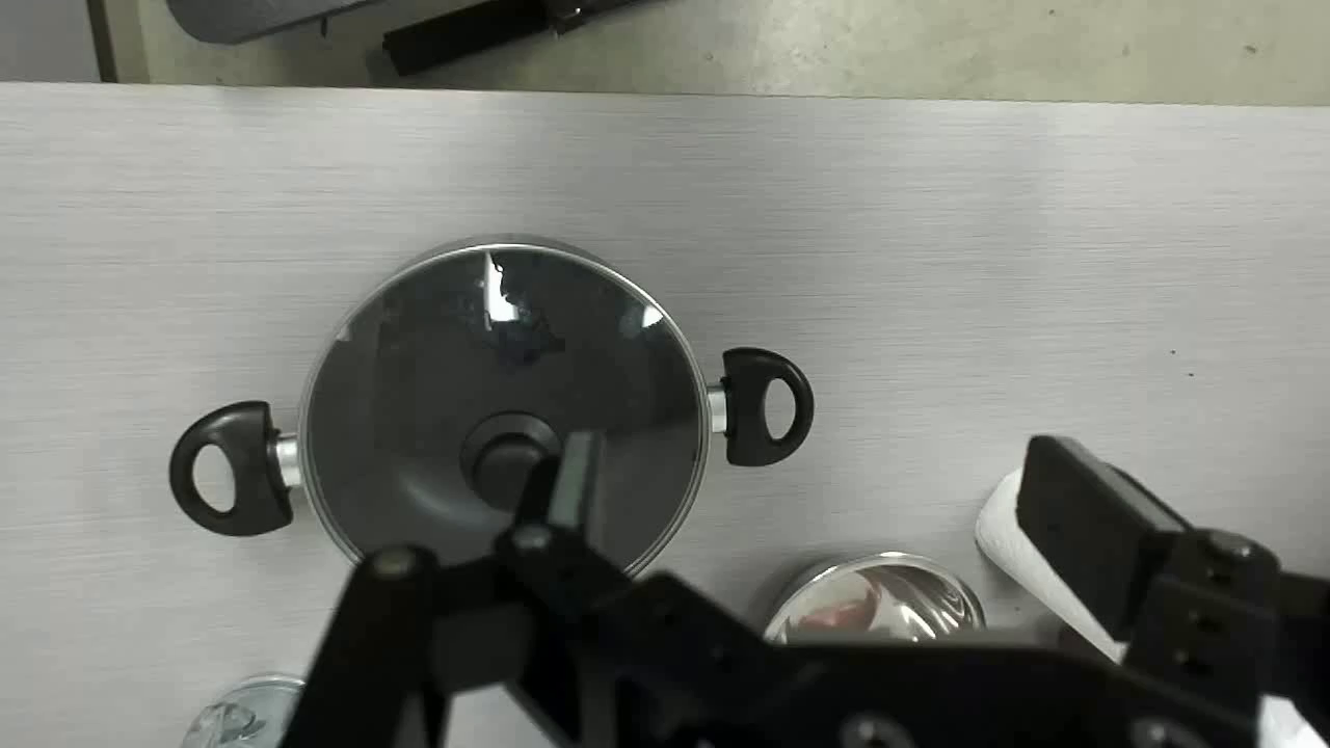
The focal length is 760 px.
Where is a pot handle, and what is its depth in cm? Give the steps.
Location: (744, 415)
Edges: (764, 350), (772, 464)
Apparent size = sqrt((772 - 764)**2 + (464 - 350)**2) = 114 px
Physical size ~ 7.4 cm
Distance from the camera = focal length * physical size / apparent size = 760 * 7.4 / 114 = 49.3 cm
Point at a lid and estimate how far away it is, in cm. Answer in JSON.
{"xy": [437, 352], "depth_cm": 47.1}
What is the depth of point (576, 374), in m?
0.478
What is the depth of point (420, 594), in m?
0.102
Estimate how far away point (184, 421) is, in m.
0.548
